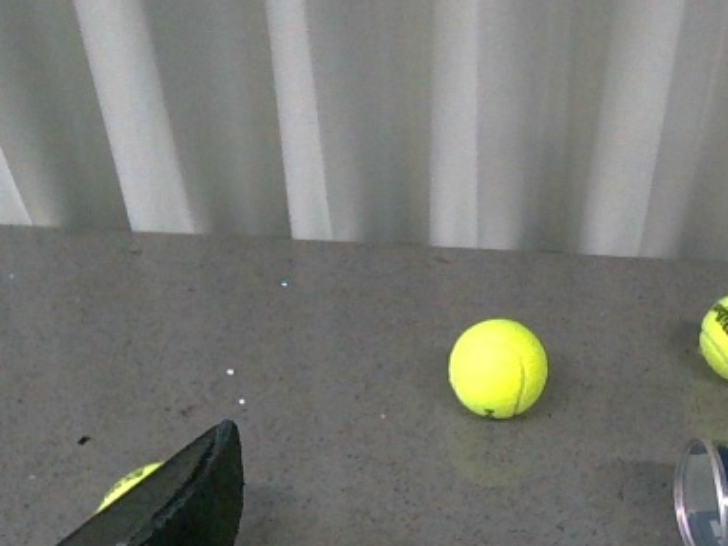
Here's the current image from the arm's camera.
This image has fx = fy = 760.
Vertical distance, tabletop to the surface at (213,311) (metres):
0.00
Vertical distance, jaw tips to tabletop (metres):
0.28
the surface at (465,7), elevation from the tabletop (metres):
0.23
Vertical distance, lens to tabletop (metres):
0.35
